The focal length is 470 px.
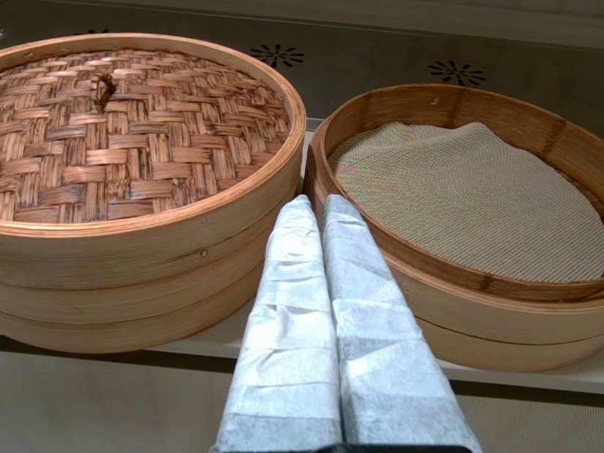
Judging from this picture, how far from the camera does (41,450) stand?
44.3 cm

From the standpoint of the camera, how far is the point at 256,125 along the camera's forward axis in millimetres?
330

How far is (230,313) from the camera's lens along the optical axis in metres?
0.329

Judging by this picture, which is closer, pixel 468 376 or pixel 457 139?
pixel 468 376

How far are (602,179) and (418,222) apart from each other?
0.565ft

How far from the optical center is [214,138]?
12.04 inches

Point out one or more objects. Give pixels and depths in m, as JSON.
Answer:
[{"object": "beige cloth liner", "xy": [464, 202], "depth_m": 0.399}, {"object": "bamboo steamer lid", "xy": [99, 136], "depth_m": 0.291}]

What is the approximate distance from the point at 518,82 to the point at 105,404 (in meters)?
0.640

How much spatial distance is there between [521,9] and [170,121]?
77.4cm

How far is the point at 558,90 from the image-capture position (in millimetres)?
648

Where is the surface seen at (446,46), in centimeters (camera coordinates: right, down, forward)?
(22.5, -28.2, 74.3)

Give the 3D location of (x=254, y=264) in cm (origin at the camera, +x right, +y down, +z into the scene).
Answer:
(-3.2, 2.6, 31.6)

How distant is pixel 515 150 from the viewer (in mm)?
461

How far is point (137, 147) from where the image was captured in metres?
0.288

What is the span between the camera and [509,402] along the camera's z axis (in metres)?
0.346

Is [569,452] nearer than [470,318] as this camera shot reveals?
No

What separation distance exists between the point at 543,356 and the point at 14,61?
18.24 inches
